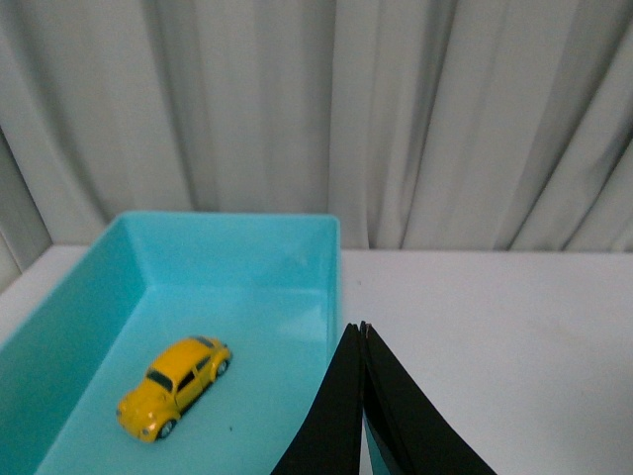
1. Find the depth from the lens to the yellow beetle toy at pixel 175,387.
approx. 31.3 cm
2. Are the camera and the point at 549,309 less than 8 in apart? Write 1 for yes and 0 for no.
0
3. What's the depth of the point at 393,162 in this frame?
approx. 46.1 cm
